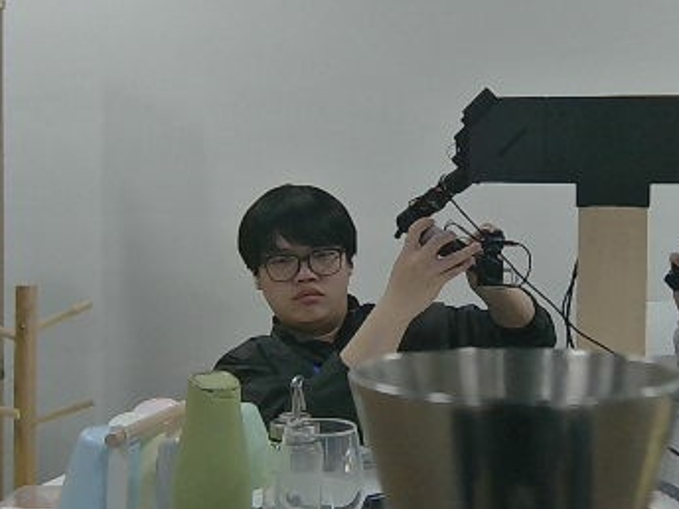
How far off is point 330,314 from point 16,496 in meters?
0.657

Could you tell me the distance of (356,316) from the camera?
5.423 ft

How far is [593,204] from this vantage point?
1.213m

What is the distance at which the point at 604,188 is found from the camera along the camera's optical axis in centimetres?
120.6

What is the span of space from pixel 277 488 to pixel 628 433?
0.702 m

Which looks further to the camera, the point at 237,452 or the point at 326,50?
the point at 326,50

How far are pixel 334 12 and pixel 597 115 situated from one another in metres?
1.555

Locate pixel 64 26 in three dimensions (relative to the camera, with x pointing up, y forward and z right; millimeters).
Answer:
(682, 2838, -817)

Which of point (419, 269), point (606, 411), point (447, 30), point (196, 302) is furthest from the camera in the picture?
point (196, 302)

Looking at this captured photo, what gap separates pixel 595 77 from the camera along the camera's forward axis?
8.054 ft

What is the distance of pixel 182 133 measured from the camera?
2747 millimetres

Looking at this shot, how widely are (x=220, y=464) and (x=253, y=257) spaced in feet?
2.659

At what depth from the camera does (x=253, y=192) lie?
106.24 inches

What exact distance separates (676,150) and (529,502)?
1136 mm

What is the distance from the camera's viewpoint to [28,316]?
1.138 meters

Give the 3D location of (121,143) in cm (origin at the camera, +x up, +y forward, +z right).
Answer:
(33.0, 279.4, -63.9)

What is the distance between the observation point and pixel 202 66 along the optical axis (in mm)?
2729

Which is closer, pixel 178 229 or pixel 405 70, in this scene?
pixel 405 70

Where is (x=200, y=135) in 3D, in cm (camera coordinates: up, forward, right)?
(34.9, 273.4, -40.2)

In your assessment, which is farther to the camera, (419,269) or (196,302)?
(196,302)

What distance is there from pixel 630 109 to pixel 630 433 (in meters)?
1.136

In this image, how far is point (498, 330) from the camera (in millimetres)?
1516

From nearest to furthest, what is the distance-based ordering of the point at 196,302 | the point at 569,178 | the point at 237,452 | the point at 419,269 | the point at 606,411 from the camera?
the point at 606,411 → the point at 237,452 → the point at 569,178 → the point at 419,269 → the point at 196,302
